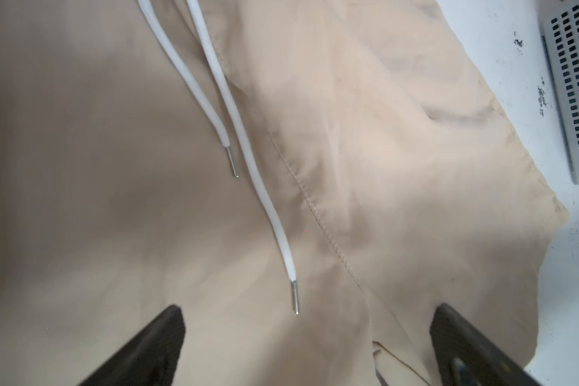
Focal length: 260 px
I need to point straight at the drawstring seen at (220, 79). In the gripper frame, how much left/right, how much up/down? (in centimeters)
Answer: left 5.3 centimeters and up 6.3 centimeters
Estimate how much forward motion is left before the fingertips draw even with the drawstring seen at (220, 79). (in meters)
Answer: 0.111 meters
